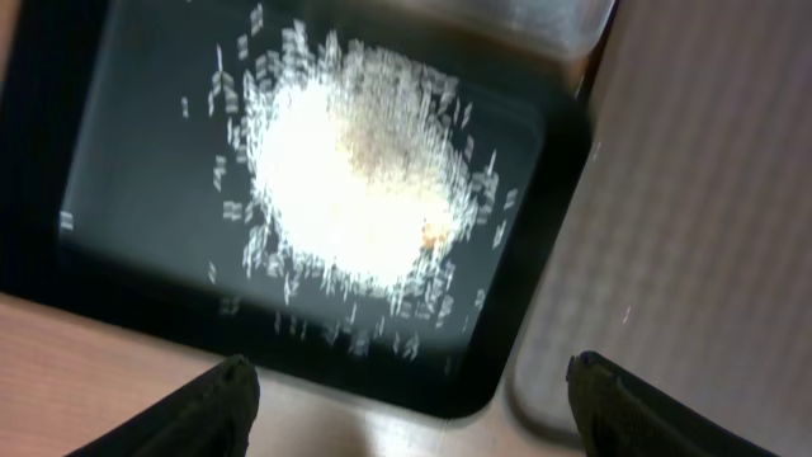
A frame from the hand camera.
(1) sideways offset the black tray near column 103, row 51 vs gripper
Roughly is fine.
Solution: 6 inches to the left, approximately.
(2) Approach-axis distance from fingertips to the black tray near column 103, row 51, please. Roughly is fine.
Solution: Approximately 7 inches.
